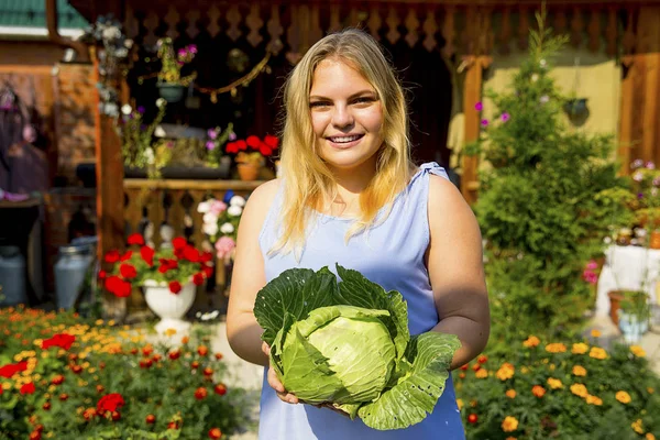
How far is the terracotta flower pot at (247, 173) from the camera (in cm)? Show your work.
Opposite edges: (237, 172), (259, 172)
Actual size ≈ 21.8 cm
Apparent size = 259 - 237 = 22 px
Focal length ≈ 690 px
Depth = focal length · actual size / apparent size = 690 · 21.8 / 22 = 683.7 cm
